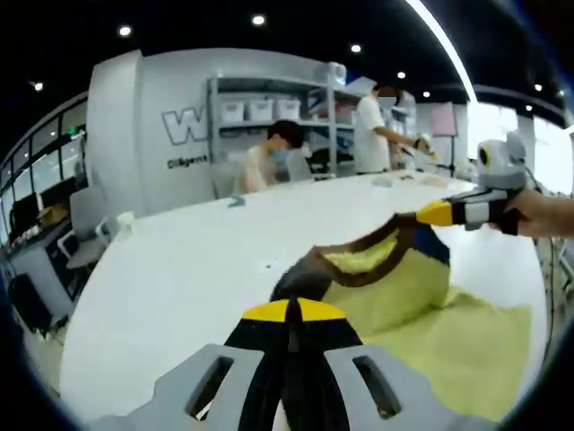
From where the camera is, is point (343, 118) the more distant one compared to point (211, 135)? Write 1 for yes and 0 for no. 1
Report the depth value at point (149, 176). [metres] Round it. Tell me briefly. The depth is 1.9 meters.
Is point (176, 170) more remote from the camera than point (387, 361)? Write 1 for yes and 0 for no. 1
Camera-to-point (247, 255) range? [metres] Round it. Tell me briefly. Roughly 0.4 meters from the viewpoint.
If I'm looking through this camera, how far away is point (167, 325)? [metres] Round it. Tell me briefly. Around 0.2 meters.
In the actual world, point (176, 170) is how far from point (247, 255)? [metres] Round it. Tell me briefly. About 2.3 meters, straight-line.
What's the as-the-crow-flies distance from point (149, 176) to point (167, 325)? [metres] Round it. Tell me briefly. About 2.4 meters, straight-line.
